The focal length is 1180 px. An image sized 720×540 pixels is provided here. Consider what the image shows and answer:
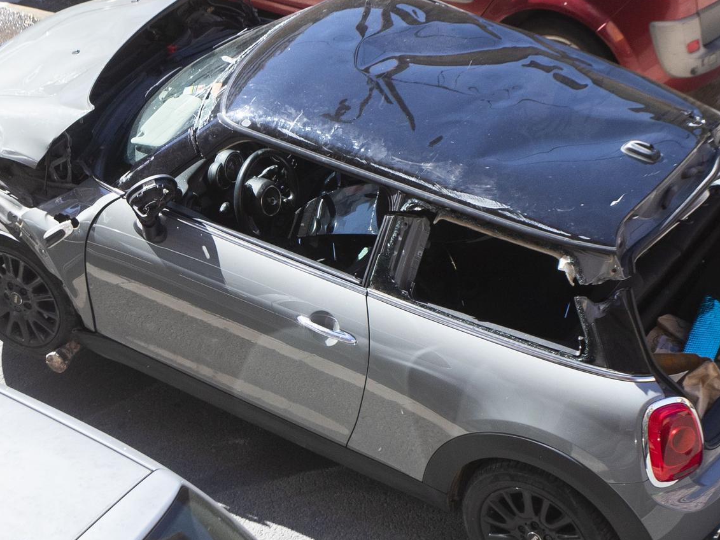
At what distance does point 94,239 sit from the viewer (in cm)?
448

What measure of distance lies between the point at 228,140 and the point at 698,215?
1748 mm

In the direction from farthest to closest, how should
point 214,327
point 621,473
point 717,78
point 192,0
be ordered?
point 717,78, point 192,0, point 214,327, point 621,473

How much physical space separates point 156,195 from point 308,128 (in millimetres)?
638

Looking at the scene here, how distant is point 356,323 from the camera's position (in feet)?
13.1

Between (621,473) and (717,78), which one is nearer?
(621,473)

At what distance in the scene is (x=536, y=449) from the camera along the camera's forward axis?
3798mm

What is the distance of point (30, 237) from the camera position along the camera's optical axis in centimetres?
463

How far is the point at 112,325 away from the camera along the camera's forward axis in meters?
4.68

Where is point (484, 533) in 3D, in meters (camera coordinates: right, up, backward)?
(0.44, -0.93, -4.17)

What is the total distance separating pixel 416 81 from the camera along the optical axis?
13.7ft

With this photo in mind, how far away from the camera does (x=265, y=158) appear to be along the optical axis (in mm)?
4425

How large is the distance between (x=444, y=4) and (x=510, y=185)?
1.35 meters

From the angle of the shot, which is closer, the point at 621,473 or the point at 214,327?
the point at 621,473

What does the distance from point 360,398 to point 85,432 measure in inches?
41.5

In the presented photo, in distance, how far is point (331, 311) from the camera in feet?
13.3

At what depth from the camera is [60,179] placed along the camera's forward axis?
4.57 m

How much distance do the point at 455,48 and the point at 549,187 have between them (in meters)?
0.90

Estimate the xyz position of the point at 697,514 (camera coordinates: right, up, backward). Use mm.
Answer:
(1074, -780, -3821)

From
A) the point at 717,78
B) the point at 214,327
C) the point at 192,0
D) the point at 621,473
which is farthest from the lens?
the point at 717,78

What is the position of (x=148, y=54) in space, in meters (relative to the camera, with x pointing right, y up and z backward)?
(-0.93, 0.95, -5.15)

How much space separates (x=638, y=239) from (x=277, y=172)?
146 centimetres
